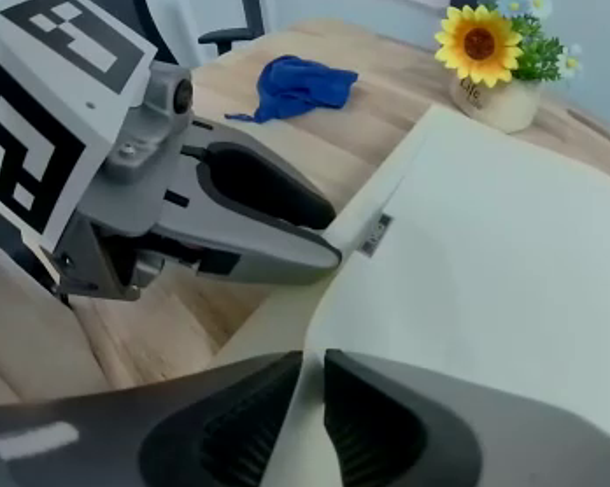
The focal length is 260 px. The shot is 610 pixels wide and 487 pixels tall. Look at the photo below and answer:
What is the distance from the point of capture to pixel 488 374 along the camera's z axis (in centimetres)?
12.5

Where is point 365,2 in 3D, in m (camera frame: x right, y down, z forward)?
(0.192, -0.788, 0.650)

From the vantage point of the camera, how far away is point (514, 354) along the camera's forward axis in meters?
0.12

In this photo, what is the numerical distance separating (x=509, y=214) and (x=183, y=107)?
0.690 feet

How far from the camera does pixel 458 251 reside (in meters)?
0.15

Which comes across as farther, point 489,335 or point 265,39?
point 265,39

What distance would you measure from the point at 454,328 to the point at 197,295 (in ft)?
0.65

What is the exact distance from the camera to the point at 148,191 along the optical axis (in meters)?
0.10

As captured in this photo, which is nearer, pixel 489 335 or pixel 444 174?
pixel 489 335

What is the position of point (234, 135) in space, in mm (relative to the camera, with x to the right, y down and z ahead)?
(-46, -68, 157)

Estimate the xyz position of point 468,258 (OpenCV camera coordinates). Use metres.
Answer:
(0.101, 0.011, 0.147)

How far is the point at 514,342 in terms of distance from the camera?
127 mm

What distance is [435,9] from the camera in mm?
538

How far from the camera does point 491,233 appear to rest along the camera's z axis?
0.490 ft

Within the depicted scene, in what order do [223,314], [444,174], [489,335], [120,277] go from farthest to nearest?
[223,314] → [444,174] → [489,335] → [120,277]

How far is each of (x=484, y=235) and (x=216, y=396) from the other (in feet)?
0.56

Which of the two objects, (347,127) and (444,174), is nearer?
(444,174)

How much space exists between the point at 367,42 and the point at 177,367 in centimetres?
59.6

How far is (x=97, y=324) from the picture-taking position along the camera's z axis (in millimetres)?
216

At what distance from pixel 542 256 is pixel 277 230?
0.17 meters

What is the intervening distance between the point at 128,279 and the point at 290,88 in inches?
11.80

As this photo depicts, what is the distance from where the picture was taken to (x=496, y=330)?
0.432ft

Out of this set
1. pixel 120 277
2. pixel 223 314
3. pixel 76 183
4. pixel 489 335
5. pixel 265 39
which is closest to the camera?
pixel 76 183
